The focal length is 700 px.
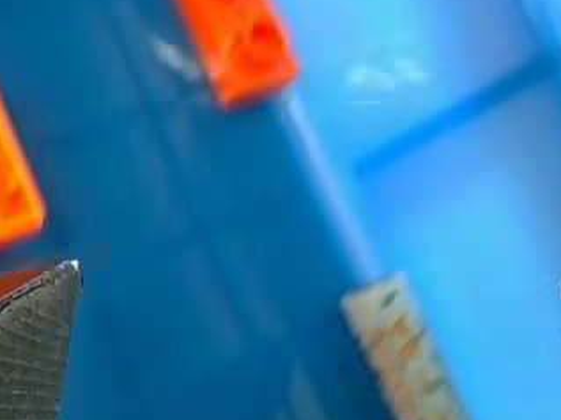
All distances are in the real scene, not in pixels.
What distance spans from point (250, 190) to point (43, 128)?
4.4 cm

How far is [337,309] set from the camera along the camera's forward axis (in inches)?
5.85

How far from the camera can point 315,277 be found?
14.9 centimetres

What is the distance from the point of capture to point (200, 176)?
0.144 metres

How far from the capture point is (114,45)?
14.1cm

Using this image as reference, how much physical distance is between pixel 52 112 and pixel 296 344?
67 millimetres

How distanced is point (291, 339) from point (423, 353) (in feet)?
0.087

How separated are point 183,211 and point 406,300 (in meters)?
0.048

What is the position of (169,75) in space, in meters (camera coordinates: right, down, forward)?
(-0.023, -0.028, 0.146)

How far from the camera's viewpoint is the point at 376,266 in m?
0.156

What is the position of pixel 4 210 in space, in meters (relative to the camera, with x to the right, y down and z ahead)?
(-0.045, 0.000, 0.110)

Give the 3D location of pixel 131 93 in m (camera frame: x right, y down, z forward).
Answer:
(-0.030, -0.024, 0.141)

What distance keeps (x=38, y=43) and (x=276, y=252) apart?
63 millimetres

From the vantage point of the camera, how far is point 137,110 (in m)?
0.141

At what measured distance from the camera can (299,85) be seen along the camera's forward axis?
16.0 cm

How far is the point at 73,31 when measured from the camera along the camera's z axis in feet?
0.452

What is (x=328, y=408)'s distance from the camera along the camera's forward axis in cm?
14.1
